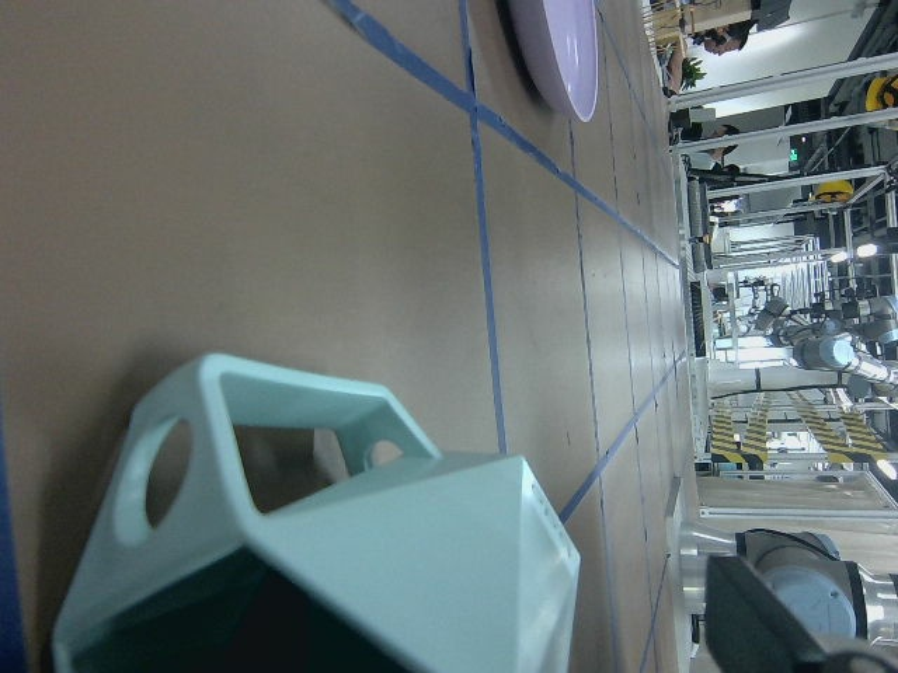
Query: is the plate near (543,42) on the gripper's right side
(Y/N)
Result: Y
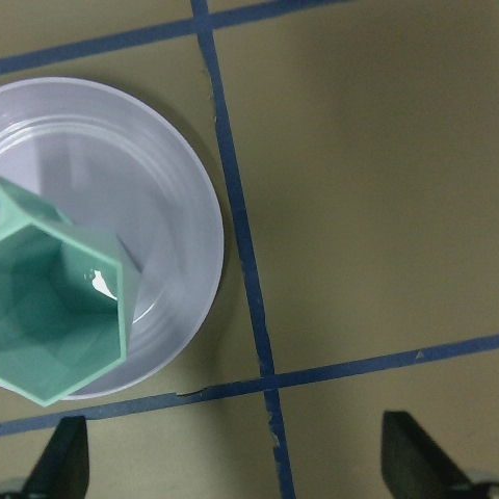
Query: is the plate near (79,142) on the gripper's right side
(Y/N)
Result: N
